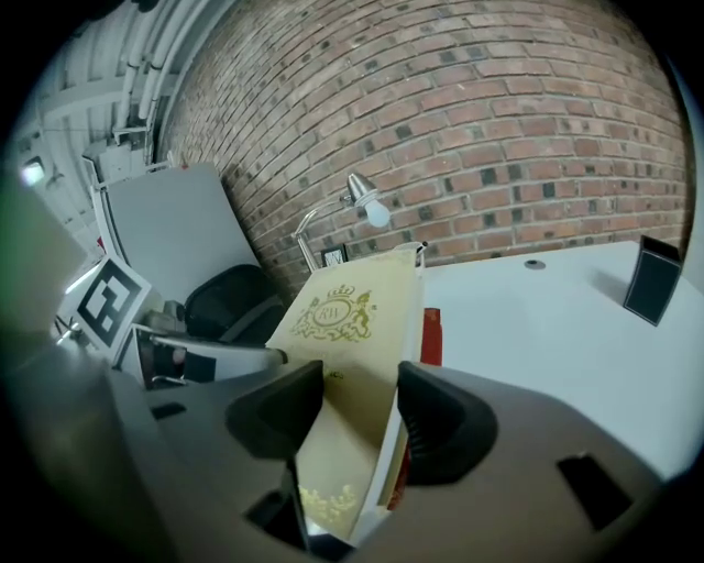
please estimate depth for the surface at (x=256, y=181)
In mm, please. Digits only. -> 582
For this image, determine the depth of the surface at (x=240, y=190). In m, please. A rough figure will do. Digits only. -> 0.64
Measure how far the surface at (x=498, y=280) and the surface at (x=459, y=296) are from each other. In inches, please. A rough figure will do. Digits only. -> 4
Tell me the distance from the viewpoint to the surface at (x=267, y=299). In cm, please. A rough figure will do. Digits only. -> 69
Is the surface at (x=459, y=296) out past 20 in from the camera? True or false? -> false
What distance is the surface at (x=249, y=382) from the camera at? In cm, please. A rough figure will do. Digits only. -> 5
